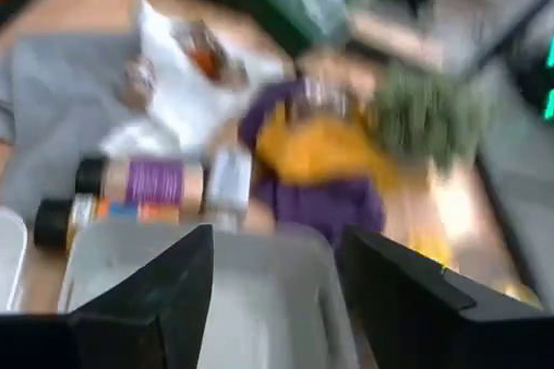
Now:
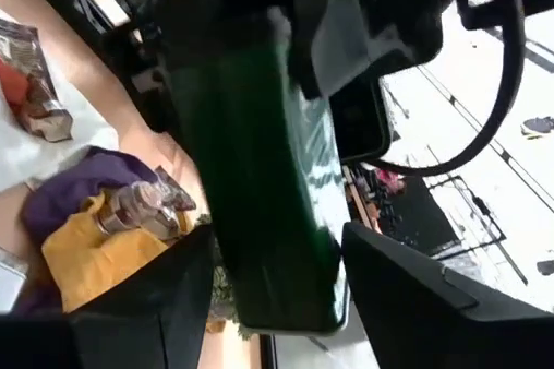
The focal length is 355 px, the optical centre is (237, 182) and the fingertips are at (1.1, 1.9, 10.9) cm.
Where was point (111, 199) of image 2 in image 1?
[291, 106]
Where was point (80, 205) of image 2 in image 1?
[270, 118]
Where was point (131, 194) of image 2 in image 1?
[306, 97]
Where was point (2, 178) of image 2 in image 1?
[221, 117]
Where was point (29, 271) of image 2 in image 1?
[252, 163]
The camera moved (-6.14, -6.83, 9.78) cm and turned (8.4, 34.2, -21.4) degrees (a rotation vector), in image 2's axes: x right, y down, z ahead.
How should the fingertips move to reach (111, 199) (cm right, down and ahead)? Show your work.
In image 1: (291, 106)
Lens distortion: small
With the camera's turn undone = (291, 106) rotated by (-8.4, -34.2, 21.4) degrees = (90, 140)
Shift in y = 140 - 199 = -59 px
Pixels from centre = 140 - 182 = -42 px
Depth = (focal length * move down - pixels from centre * move ahead) / shift = (355 * (-6.83) - (-42) * 9.78) / (-59) = (-2424.65 - (-410.76)) / (-59) = -2013.89 / (-59) = 34.1 cm
Right of the camera = (x - centre x) * depth / focal length = (111 - 237) * 34.1 / 355 = -12.1 cm
Down from the camera = (y - centre y) * depth / focal length = (199 - 182) * 34.1 / 355 = 1.6 cm
Offset = (right, down, depth) - fingertips = (-12.1, 1.6, 34.1) - (1.1, 1.9, 10.9) = (-13.2, -0.3, 23.2) cm
Would the fingertips close on that exact spot? no
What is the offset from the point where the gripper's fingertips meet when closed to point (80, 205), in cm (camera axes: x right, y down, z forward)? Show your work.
In image 1: (270, 118)
Lens distortion: small
With the camera's turn undone = (270, 118) rotated by (-8.4, -34.2, 21.4) degrees = (62, 142)
Shift in y = 142 - 205 = -63 px
Pixels from centre = 142 - 182 = -40 px
Depth = (focal length * move down - pixels from centre * move ahead) / shift = (355 * (-6.83) - (-40) * 9.78) / (-63) = (-2424.65 - (-391.2)) / (-63) = -2033.45 / (-63) = 32.3 cm
Right of the camera ~ -14.4 cm
Down from the camera ~ 2.1 cm
Offset = (right, down, depth) - fingertips = (-14.4, 2.1, 32.3) - (1.1, 1.9, 10.9) = (-15.5, 0.2, 21.4) cm
Would the fingertips close on that exact spot? no
